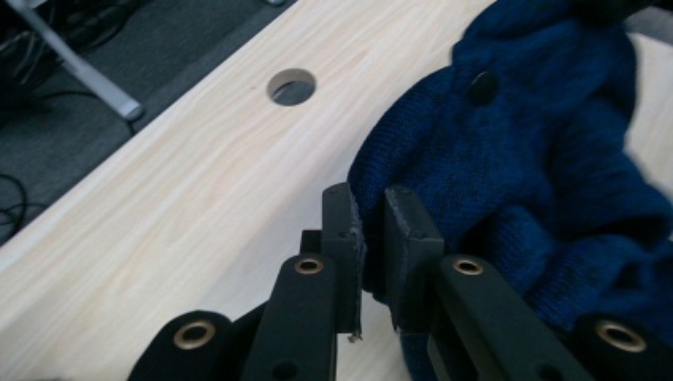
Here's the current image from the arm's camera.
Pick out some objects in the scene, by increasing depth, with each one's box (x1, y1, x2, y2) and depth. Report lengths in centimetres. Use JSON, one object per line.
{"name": "black cable", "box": [0, 173, 29, 238], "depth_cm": 118.4}
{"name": "grey metal table leg", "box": [5, 0, 143, 121], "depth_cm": 135.6}

